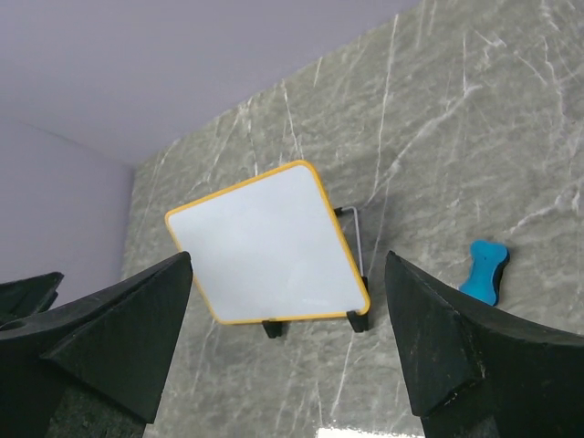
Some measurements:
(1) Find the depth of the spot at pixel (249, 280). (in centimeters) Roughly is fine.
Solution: It's roughly 52 cm from the lens.
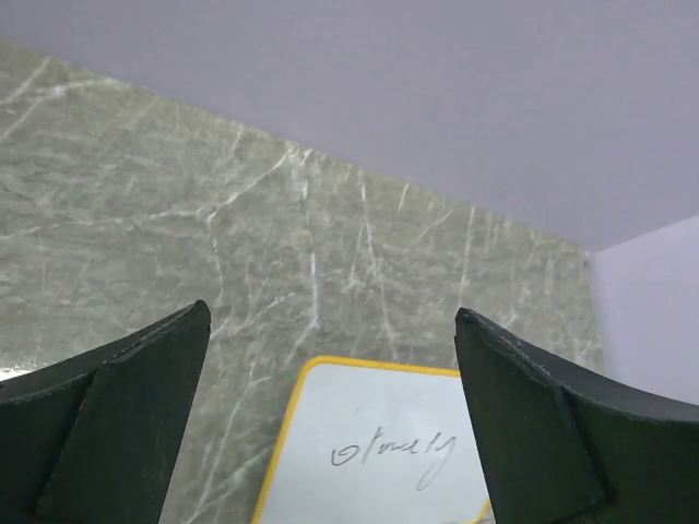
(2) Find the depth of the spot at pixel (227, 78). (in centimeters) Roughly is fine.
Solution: It's roughly 52 cm from the lens.
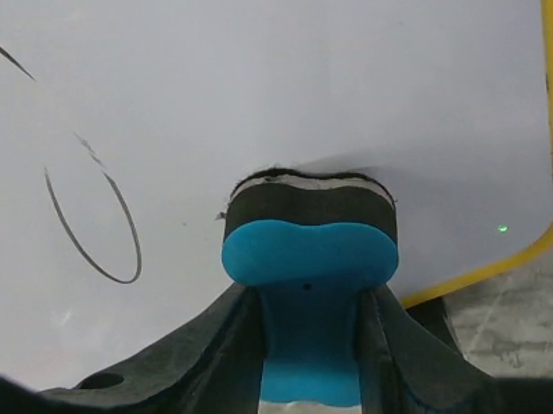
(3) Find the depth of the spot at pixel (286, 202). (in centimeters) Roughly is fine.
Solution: It's roughly 11 cm from the lens.
